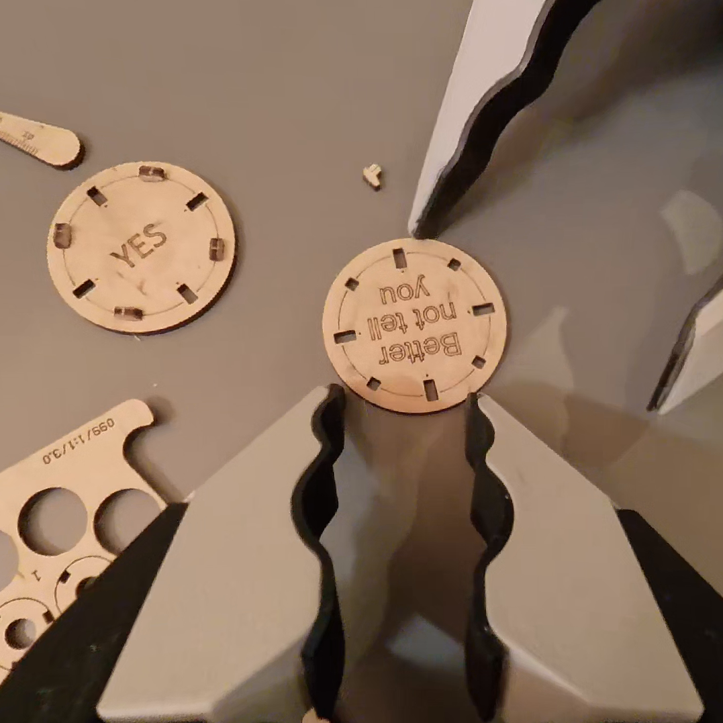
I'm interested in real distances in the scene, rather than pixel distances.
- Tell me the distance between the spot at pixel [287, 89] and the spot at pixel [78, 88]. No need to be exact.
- I'd say 6 cm.
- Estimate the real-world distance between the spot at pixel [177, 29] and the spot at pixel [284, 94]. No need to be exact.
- I get 4 cm.
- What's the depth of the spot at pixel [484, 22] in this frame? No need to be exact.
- About 14 cm from the camera.
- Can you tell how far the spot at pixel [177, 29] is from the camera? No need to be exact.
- Roughly 20 cm from the viewpoint.
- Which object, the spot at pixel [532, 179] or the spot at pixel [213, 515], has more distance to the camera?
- I think the spot at pixel [532, 179].
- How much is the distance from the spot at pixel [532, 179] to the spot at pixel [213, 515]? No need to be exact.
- Estimated: 14 cm.
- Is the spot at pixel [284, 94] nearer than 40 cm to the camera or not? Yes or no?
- Yes
